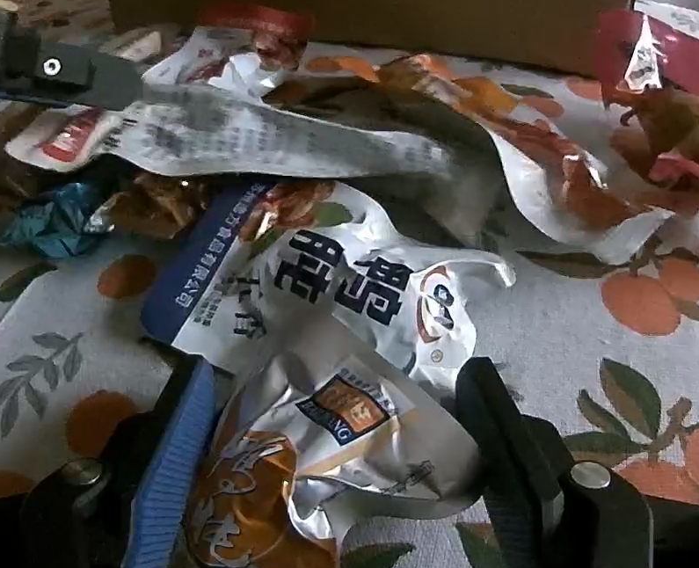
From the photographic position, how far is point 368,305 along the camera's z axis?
0.376ft

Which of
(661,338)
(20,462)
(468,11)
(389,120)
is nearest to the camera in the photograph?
(20,462)

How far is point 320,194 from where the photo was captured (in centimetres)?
14.6

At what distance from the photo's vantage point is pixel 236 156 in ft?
0.499

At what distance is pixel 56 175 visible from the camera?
16.2 cm

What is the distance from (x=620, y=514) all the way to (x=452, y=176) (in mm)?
109

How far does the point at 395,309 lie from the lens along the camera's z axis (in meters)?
0.113

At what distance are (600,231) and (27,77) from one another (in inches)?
6.70

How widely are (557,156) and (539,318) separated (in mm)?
50

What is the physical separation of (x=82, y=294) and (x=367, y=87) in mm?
130

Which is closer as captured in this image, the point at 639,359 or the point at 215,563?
the point at 215,563

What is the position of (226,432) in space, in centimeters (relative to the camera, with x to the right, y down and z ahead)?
(-2.3, 2.8, 9.7)

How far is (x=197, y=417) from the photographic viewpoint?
9.9cm

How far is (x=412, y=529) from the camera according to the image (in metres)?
0.106

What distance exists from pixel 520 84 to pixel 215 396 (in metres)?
0.206

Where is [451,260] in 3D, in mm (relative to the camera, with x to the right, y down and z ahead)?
(26, -6, 137)

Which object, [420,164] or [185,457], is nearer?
[185,457]

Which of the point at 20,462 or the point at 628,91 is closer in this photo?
the point at 20,462

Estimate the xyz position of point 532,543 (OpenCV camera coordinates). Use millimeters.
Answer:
(26, 37, 68)

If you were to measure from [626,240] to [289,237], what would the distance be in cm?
9.7

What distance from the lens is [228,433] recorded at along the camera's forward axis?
0.097 meters

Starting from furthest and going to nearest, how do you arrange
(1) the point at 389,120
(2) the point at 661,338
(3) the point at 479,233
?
(1) the point at 389,120 → (3) the point at 479,233 → (2) the point at 661,338

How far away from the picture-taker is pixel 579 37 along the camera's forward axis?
0.229 m
